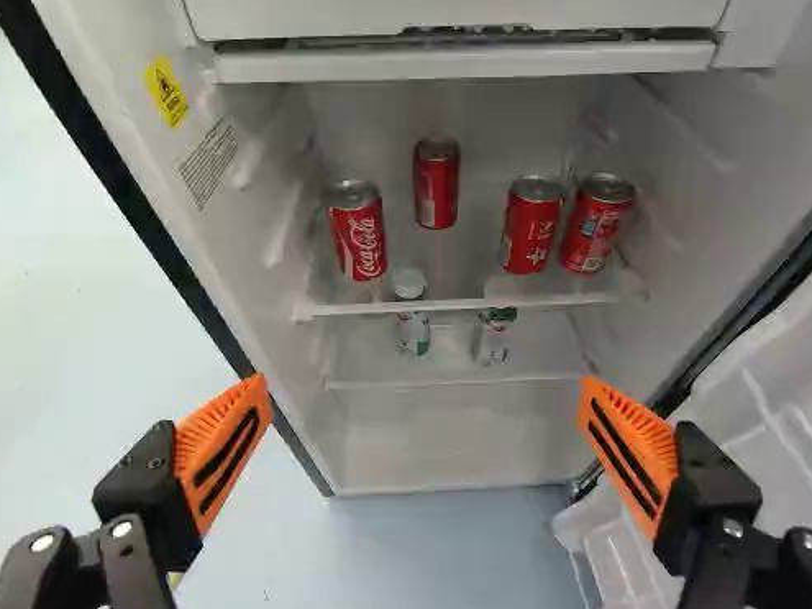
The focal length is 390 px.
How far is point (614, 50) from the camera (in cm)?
25.9
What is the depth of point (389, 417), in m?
0.725
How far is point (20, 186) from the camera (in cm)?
133.0
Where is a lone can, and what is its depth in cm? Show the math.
Position in the image: (358, 233)
Edge pixels: (351, 179), (360, 280)
Size in the image = sqrt((360 - 351)**2 + (280 - 179)**2) = 101 px
Real size ~ 11.1 cm
Distance from the camera = focal length * real size / size in the image = 390 * 11.1 / 101 = 42.9 cm
